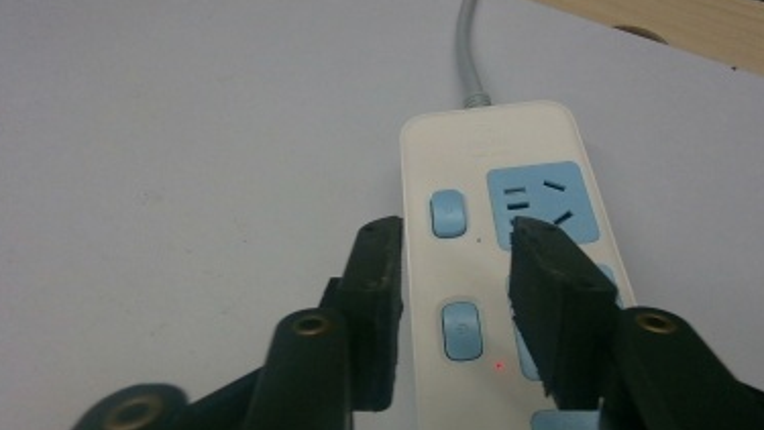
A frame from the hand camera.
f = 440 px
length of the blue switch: 18 mm
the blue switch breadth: 11 mm
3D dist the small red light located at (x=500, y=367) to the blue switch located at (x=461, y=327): 17 mm
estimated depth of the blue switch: 137 mm
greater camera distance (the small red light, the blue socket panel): the blue socket panel
